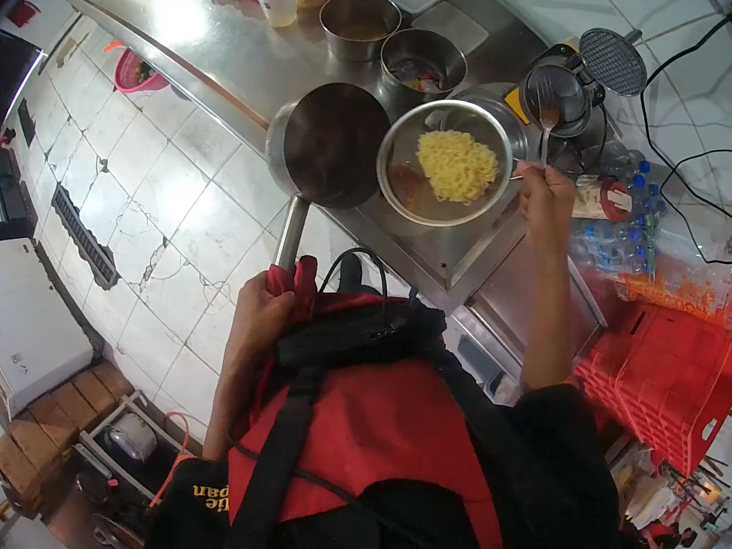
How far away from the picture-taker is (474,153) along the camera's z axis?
0.384 m

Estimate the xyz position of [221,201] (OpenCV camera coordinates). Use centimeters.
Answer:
(-72.2, -36.9, 134.6)

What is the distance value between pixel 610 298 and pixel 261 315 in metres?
0.911

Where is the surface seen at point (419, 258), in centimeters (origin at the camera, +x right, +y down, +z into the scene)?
(10.8, -3.2, 60.3)

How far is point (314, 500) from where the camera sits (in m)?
0.162

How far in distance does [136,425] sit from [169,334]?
57.4cm

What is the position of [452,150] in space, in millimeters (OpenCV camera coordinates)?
(123, -179, 393)

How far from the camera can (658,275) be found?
1.475ft

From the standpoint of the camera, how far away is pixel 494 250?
67.3 cm

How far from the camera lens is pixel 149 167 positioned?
4.258 feet

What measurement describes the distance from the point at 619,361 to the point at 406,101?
922mm

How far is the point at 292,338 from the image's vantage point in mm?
362

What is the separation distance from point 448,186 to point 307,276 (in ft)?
0.808

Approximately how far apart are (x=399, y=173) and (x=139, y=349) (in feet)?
6.039

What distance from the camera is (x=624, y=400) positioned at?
1.955ft

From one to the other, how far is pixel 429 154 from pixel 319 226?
1034mm

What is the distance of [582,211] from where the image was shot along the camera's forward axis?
1.739 feet

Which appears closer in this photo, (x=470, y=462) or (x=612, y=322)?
(x=470, y=462)

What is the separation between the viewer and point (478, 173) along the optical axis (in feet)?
1.255
